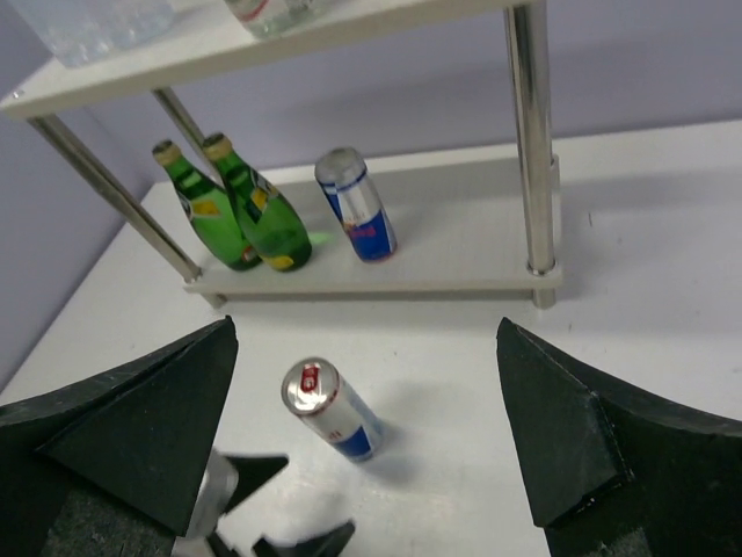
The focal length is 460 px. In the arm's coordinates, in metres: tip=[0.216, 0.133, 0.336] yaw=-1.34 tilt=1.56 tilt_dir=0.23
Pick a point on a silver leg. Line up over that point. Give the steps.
Silver leg: at (524, 20)
Spot straight below the gripper: (498, 527)
Offset right in the picture: about 0.091 m
Offset up in the picture: about 0.217 m
Picture right, in the arm's axes = (cos(yaw), sin(yaw)) = (cos(-1.34), sin(-1.34)) = (0.229, -0.973)
Picture up, in the arm's axes = (-sin(yaw), cos(yaw)) = (0.973, 0.229)
Move = offset right * picture right + offset up * picture up = 0.091 * (0.229, -0.973) + 0.217 * (0.973, 0.229) = (0.232, -0.039) m
New position = tip + move = (0.216, 0.133) + (0.232, -0.039) = (0.448, 0.094) m
Distance to move = sqrt(0.232^2 + (-0.039)^2) = 0.235 m
Lined up before the move (within 0.02 m)? 0.235 >= 0.02, so no
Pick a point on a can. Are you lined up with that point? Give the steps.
Can: at (318, 395)
Spot straight below the gripper: (498, 527)
Offset right in the picture: about -0.118 m
Offset up in the picture: about 0.082 m
Picture right, in the arm's axes = (cos(yaw), sin(yaw)) = (cos(-1.34), sin(-1.34)) = (0.229, -0.973)
Picture up, in the arm's axes = (-sin(yaw), cos(yaw)) = (0.973, 0.229)
Move = offset right * picture right + offset up * picture up = -0.118 * (0.229, -0.973) + 0.082 * (0.973, 0.229) = (0.053, 0.134) m
New position = tip + move = (0.216, 0.133) + (0.053, 0.134) = (0.269, 0.267) m
Distance to move = sqrt(0.053^2 + 0.134^2) = 0.144 m
Lined up (within 0.02 m)? 0.144 >= 0.02, so no
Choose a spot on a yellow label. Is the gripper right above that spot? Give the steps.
Yellow label: at (282, 261)
Spot straight below the gripper: (498, 527)
Offset right in the picture: about -0.206 m
Offset up in the picture: about 0.286 m
Picture right, in the arm's axes = (cos(yaw), sin(yaw)) = (cos(-1.34), sin(-1.34)) = (0.229, -0.973)
Picture up, in the arm's axes = (-sin(yaw), cos(yaw)) = (0.973, 0.229)
Move = offset right * picture right + offset up * picture up = -0.206 * (0.229, -0.973) + 0.286 * (0.973, 0.229) = (0.231, 0.266) m
New position = tip + move = (0.216, 0.133) + (0.231, 0.266) = (0.447, 0.399) m
Distance to move = sqrt(0.231^2 + 0.266^2) = 0.352 m
Lined up (within 0.02 m)? 0.352 >= 0.02, so no
